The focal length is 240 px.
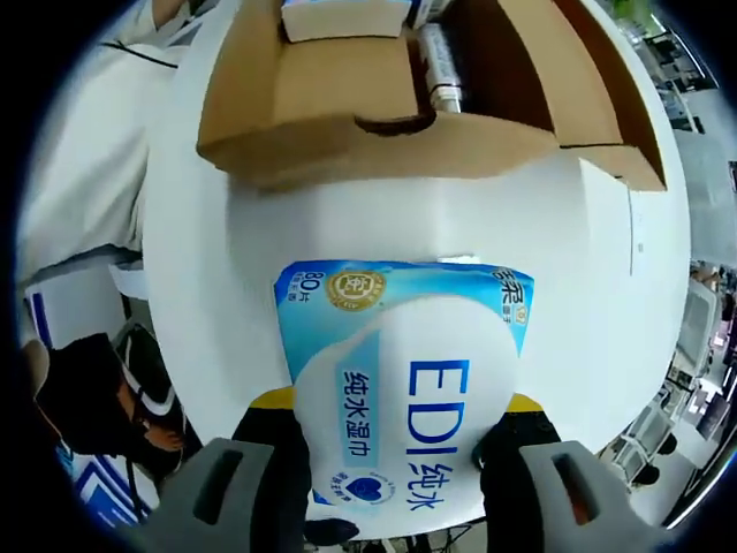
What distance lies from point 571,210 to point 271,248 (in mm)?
268

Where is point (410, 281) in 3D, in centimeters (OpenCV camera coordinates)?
(0.7, 0.0, 7.6)

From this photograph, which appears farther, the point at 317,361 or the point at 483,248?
the point at 483,248

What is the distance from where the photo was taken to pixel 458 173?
0.456 feet

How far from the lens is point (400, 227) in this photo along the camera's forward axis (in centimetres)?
16.3

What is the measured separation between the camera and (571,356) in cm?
21.1

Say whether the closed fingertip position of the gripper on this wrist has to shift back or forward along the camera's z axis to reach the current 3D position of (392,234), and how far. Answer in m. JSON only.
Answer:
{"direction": "forward", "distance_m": 0.035}

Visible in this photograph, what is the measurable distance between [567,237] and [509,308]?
0.183m

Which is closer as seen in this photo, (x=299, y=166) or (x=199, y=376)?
(x=299, y=166)

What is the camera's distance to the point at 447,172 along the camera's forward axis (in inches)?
5.40

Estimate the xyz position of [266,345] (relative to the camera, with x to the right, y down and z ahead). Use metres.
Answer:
(-0.092, 0.048, 0.162)

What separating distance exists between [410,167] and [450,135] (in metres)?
0.046

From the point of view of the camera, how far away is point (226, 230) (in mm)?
145

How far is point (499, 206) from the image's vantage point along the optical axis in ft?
0.559

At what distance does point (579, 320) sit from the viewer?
204 millimetres

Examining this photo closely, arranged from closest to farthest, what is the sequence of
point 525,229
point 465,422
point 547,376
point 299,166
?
point 465,422
point 299,166
point 525,229
point 547,376

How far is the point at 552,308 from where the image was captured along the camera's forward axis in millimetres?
193

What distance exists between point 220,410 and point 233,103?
24.0 cm

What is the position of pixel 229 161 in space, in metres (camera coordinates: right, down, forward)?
(-0.069, -0.052, 0.079)

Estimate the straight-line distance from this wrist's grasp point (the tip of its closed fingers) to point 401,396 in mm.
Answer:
68

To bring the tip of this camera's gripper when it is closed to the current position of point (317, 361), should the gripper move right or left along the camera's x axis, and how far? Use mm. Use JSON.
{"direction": "left", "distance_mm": 33}

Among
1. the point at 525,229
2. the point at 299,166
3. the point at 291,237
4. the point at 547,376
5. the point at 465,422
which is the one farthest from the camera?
the point at 547,376

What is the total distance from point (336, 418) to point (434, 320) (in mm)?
43

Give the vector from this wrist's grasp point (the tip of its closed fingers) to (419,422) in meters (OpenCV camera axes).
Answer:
(-0.002, -0.013, -0.064)

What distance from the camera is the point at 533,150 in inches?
3.42

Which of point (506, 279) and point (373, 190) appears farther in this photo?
point (373, 190)

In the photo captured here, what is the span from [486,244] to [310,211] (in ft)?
0.429
